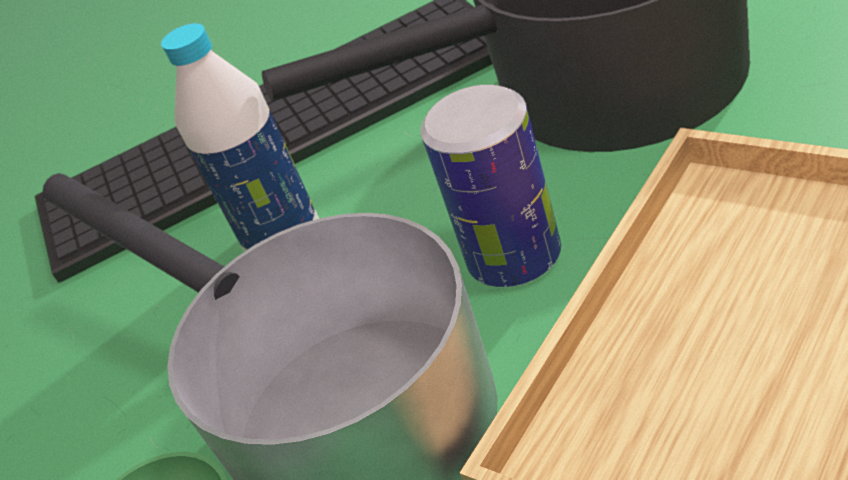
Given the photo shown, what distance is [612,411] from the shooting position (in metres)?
0.561

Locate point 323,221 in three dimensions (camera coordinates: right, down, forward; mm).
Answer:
(-61, -11, 612)

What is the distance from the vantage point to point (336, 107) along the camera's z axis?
86.0 centimetres

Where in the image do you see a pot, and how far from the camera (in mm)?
[319, 346], 664 mm

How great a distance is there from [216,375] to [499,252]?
19.1 cm

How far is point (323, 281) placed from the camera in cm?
64.1

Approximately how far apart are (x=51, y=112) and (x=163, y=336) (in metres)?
0.426

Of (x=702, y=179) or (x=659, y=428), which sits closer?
(x=659, y=428)

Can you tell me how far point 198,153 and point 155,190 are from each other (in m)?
0.170

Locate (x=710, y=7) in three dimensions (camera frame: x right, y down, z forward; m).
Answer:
(0.194, -0.157, 0.676)

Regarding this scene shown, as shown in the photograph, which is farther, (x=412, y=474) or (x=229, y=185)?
(x=229, y=185)

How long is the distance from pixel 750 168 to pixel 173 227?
17.81 inches

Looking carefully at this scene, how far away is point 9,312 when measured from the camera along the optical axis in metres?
0.798

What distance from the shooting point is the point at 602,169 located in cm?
72.5

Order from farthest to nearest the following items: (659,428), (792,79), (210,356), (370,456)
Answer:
(792,79)
(210,356)
(659,428)
(370,456)

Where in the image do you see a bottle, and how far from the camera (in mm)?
(234, 141), 677 mm

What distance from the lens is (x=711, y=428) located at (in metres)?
0.535

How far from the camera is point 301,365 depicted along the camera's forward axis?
65.6cm

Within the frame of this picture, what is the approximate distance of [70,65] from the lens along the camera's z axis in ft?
3.655
